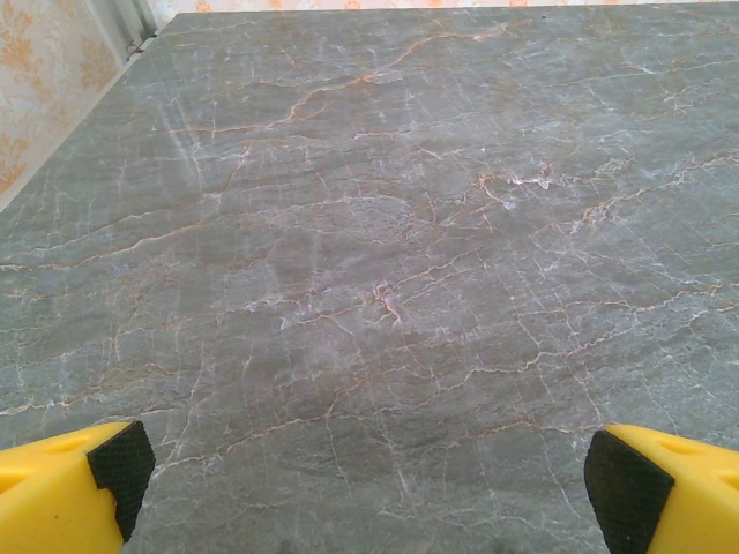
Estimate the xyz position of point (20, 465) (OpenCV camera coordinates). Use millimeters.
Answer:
(-54, 30, 71)

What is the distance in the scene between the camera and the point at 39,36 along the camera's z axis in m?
0.345

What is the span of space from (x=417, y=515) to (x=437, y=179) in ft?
0.537

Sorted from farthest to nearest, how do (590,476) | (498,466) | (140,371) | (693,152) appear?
(693,152), (140,371), (498,466), (590,476)

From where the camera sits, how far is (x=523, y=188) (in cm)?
23.4

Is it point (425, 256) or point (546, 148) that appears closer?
point (425, 256)

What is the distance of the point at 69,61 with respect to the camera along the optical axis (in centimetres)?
37.2

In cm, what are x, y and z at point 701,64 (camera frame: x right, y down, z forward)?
(22.0, -13.9, 29.3)

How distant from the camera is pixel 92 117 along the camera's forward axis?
0.312 metres

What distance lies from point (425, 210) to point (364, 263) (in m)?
0.045

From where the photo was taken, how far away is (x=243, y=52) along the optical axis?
0.354 m

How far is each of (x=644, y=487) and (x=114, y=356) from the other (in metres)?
0.192

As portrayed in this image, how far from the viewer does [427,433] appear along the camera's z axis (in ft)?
0.529

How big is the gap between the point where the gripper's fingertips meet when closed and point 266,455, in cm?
8.2

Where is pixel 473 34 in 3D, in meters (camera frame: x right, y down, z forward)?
(0.084, -0.185, 0.342)

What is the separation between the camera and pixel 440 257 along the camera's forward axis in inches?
8.27

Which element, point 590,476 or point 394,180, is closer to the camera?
point 590,476

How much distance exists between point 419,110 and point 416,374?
7.11 inches

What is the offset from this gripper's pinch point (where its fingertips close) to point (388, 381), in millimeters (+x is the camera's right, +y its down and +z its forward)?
(8, 5, 81)

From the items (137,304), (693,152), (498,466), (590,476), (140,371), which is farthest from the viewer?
(693,152)

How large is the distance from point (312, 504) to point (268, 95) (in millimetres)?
261

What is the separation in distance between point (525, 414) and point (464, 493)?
3.6cm

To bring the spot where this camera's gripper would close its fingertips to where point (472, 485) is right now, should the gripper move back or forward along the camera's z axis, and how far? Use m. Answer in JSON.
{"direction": "forward", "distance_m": 0.056}

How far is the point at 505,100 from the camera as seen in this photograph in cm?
28.4

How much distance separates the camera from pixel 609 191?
22.8cm

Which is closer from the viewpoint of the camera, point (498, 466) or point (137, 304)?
point (498, 466)

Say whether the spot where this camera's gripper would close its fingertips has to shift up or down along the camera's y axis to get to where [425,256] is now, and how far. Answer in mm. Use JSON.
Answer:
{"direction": "up", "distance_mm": 45}
